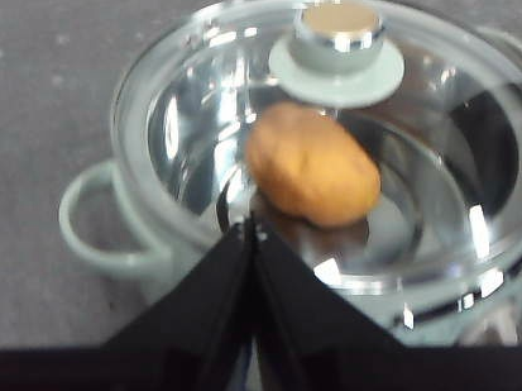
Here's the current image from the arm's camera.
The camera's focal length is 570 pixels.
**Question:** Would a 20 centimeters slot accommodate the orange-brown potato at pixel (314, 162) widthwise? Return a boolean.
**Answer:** true

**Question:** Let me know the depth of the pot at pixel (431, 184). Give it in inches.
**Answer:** 15.5 inches

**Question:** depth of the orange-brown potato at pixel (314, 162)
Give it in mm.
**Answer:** 308 millimeters

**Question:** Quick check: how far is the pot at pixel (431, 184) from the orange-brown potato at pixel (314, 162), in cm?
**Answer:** 12.7 centimeters

